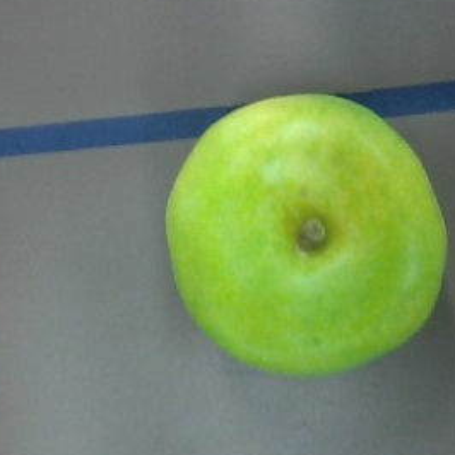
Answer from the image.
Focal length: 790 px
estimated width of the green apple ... 7.6 centimeters.
